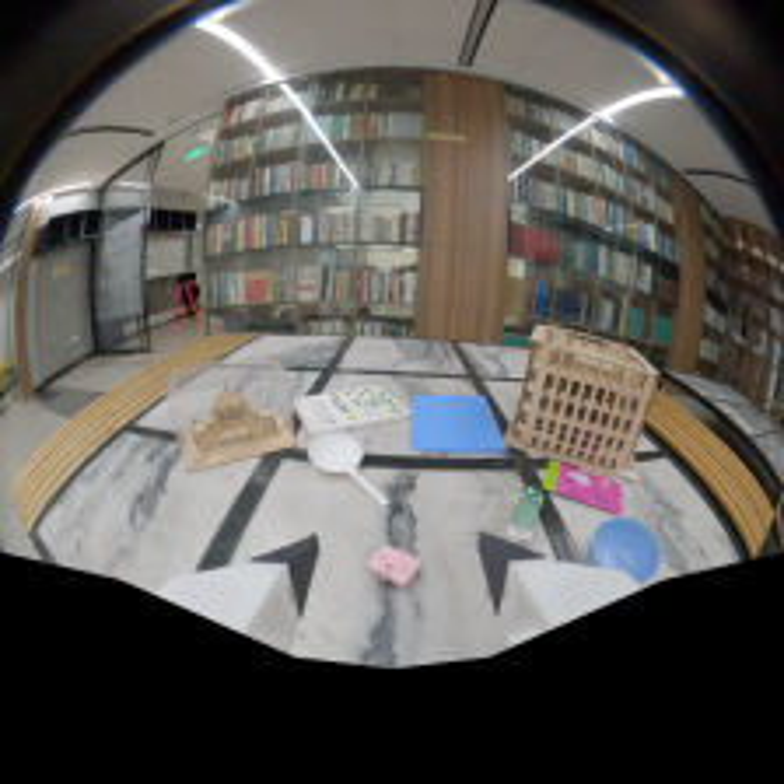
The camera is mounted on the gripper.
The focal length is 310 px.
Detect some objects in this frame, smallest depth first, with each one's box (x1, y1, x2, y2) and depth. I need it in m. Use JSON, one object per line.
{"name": "pink package", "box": [368, 546, 420, 588], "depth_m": 0.382}
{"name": "green card", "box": [508, 486, 542, 539], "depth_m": 0.438}
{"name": "pink package", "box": [556, 462, 623, 514], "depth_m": 0.546}
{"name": "wooden basket", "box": [504, 326, 658, 480], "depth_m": 0.613}
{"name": "wooden building model", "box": [186, 392, 294, 472], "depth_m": 0.644}
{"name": "white ladle", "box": [308, 434, 388, 508], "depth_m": 0.655}
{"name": "blue folder", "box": [410, 396, 508, 455], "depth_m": 0.838}
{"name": "white patterned book", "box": [294, 385, 410, 434], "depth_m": 0.873}

